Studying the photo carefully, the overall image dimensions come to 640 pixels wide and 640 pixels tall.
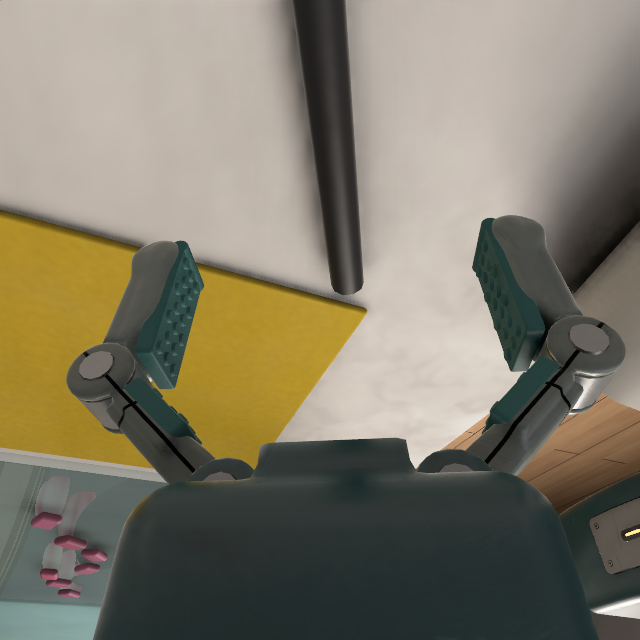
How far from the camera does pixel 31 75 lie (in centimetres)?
14.3

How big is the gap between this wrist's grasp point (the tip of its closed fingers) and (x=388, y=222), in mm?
75

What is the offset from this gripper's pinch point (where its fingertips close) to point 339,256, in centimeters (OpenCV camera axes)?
(0.4, -0.7, 6.3)

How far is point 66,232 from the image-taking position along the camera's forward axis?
18.5 centimetres

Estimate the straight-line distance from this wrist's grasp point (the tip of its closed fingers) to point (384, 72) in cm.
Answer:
6.5

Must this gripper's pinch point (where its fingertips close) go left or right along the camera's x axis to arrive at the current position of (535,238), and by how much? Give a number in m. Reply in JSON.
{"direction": "right", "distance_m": 0.044}

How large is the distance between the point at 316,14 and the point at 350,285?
9.9cm

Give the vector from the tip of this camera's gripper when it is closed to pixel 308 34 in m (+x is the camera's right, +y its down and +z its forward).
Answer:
(-0.006, -0.058, 0.005)

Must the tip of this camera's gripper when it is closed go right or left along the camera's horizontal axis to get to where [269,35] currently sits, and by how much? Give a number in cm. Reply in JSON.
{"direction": "left", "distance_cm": 1.8}

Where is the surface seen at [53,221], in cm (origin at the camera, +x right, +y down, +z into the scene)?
(-10.5, -3.9, 18.5)

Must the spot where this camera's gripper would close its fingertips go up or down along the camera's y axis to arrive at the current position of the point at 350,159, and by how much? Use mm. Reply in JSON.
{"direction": "up", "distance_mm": 35}

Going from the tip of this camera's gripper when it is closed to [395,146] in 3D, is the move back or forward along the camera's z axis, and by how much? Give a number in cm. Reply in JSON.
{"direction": "forward", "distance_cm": 4.4}

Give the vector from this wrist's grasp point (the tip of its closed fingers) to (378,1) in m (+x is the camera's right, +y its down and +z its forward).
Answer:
(0.013, -0.070, 0.011)

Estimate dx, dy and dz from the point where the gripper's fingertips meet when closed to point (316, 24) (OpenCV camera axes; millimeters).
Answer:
(-4, -59, 3)

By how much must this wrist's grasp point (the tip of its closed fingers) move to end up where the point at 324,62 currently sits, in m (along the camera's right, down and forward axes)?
(-0.002, -0.053, 0.010)

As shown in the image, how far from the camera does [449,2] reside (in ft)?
0.427

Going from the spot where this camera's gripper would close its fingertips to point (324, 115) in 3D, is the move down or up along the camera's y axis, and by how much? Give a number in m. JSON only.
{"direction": "up", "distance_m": 0.043}

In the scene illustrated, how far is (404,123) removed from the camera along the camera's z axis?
15.6 cm
